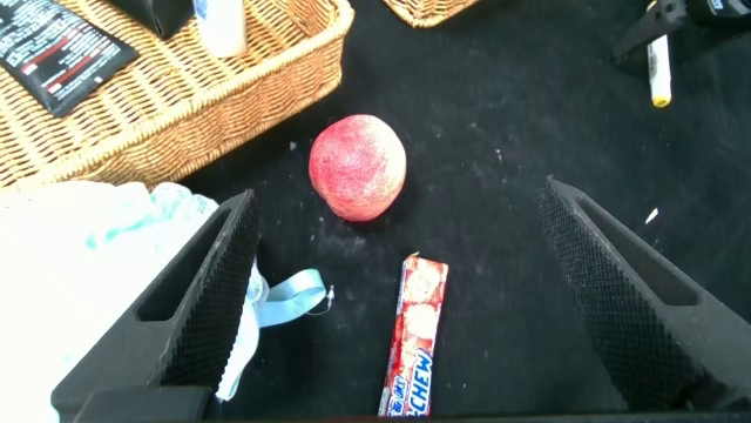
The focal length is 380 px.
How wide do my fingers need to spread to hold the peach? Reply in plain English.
The peach is roughly 6.4 cm across.

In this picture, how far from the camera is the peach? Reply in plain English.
From the viewpoint of this photo, the peach is 23.3 cm away.

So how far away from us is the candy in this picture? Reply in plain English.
The candy lies at roughly 24.3 cm from the camera.

